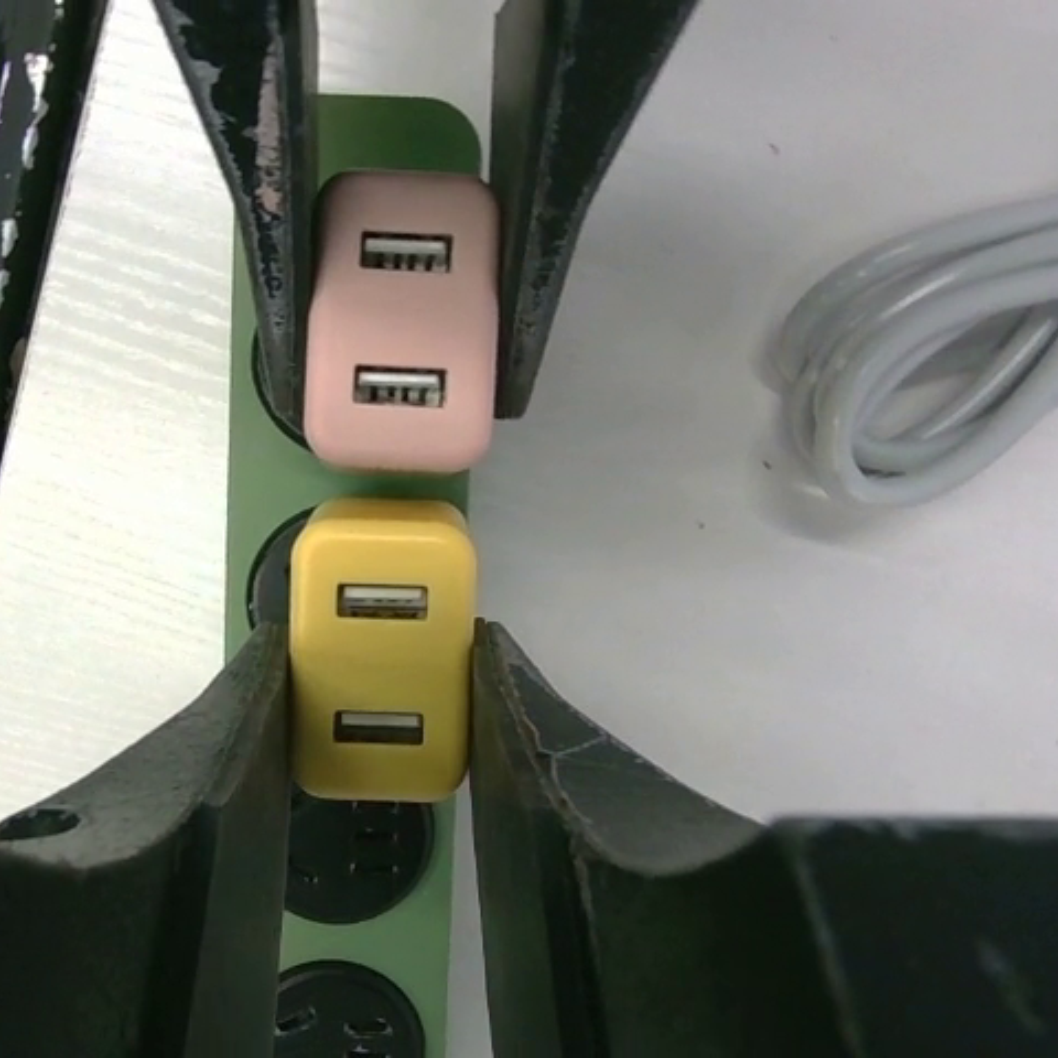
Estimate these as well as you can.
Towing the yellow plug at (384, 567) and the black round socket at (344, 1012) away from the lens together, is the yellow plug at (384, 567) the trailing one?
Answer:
yes
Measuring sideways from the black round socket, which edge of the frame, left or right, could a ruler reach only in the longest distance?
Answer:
right
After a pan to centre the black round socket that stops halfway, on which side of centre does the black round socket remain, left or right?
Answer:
left
